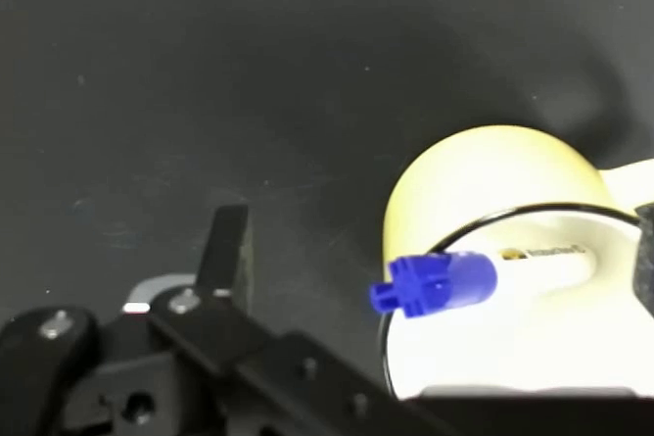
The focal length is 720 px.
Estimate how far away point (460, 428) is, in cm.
8.4
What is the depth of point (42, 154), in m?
0.286
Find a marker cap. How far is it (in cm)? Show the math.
Position in the image: (452, 280)
Opposite edges: (431, 254), (436, 312)
Apparent span = sqrt((436 - 431)**2 + (312 - 254)**2) = 58 px
True span ~ 1.4 cm
Distance from the camera = focal length * true span / apparent span = 720 * 1.4 / 58 = 17.4 cm
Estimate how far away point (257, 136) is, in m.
0.279
